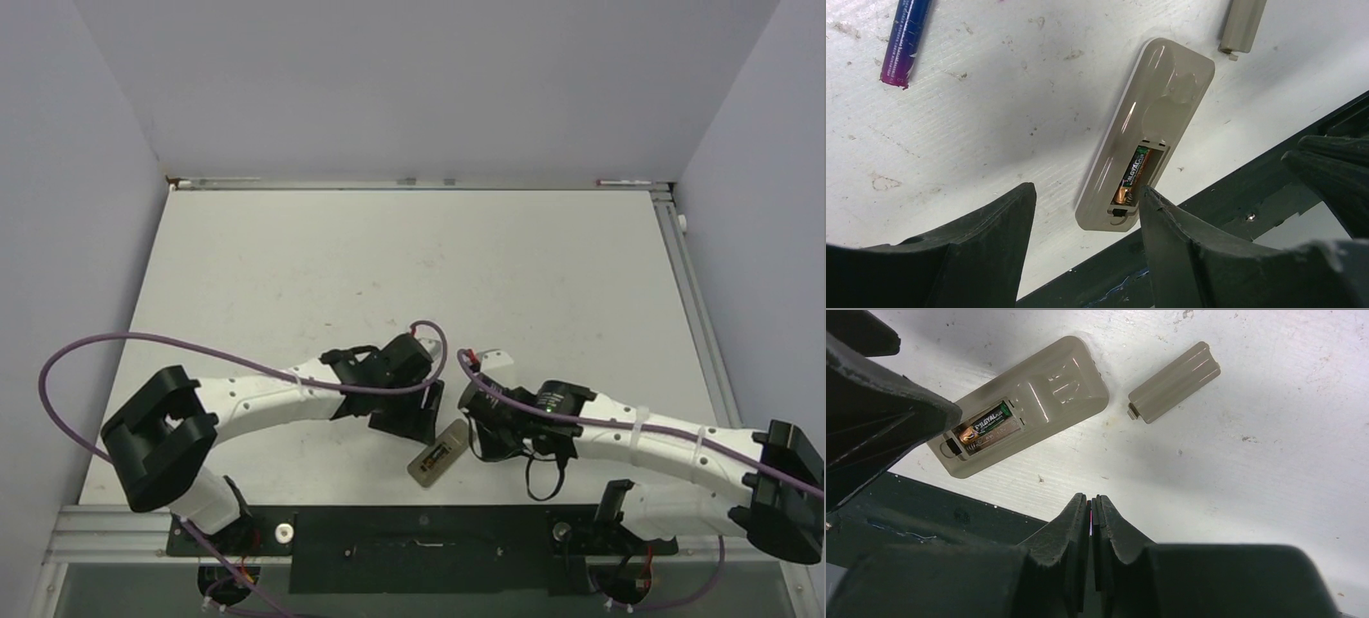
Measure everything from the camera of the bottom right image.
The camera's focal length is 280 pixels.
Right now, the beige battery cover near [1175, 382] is 89 mm from the gripper tips.
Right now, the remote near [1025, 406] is 71 mm from the gripper tips.
